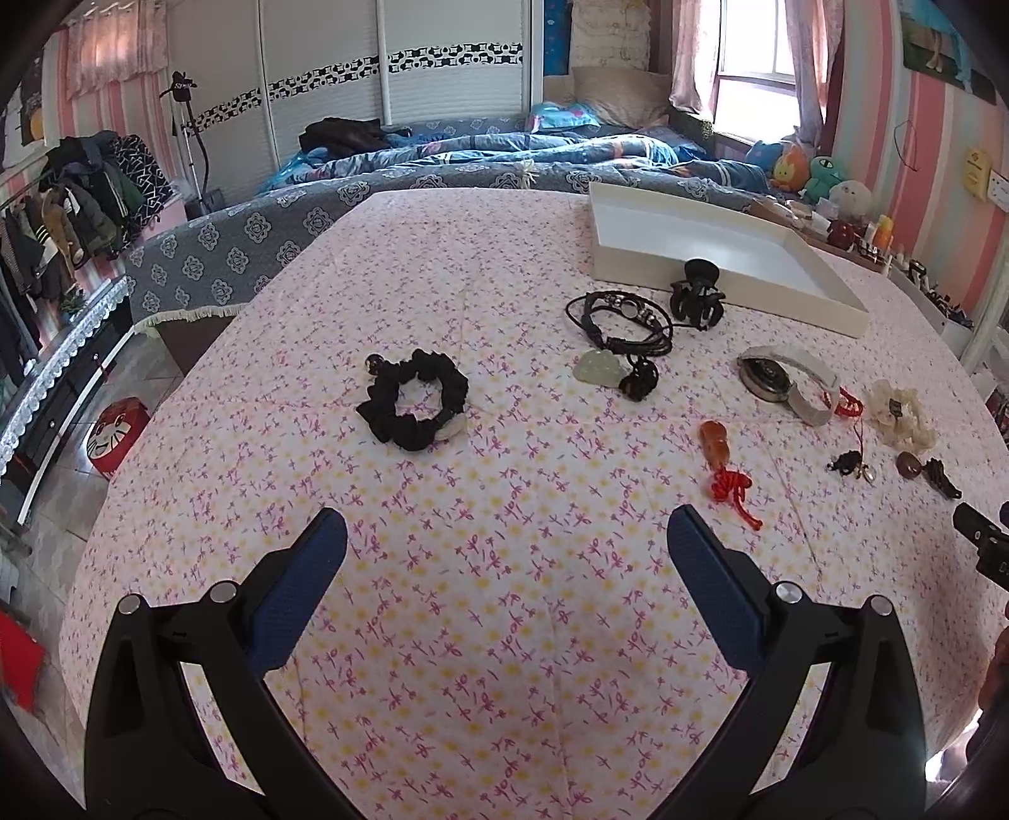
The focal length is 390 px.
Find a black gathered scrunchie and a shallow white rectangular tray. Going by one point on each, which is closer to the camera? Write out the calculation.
Black gathered scrunchie: pixel (411, 434), depth ≈ 19.4 cm
Shallow white rectangular tray: pixel (646, 234), depth ≈ 40.9 cm
Compare the depths: 19.4 < 40.9
Closer: black gathered scrunchie
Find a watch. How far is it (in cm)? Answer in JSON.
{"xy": [762, 371], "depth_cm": 23.3}
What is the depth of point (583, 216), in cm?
44.7
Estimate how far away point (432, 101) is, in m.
2.00
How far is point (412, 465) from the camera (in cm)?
19.5
